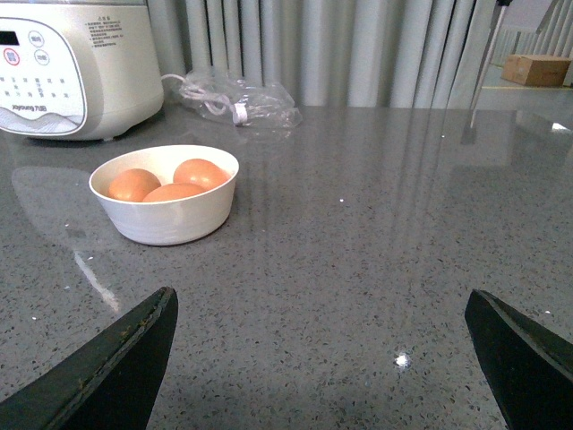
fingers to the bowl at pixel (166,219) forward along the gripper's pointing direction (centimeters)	14.7
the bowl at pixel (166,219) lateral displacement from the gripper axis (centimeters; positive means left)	9.6
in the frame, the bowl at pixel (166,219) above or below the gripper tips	above
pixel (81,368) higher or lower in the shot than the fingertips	lower
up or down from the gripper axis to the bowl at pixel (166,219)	down
